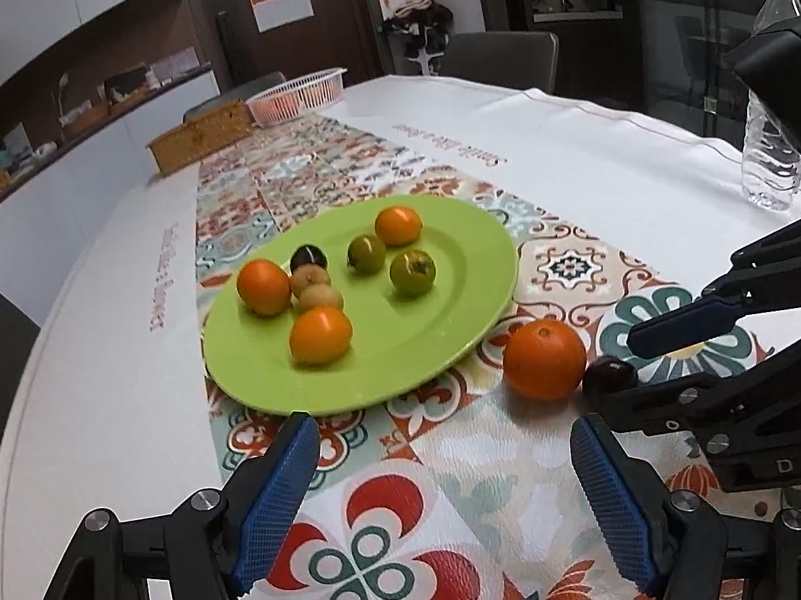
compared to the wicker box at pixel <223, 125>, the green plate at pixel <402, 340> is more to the right in this shot.
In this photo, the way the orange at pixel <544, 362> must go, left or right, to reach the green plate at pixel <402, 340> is left.
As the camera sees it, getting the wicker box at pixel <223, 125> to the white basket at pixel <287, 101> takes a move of 14.8 centimetres to the right, 5.8 centimetres up and 3.3 centimetres forward.
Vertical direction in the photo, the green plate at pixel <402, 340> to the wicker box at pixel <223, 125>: up.
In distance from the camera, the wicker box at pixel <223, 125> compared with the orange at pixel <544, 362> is farther.
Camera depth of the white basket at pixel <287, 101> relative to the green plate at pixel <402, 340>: farther.
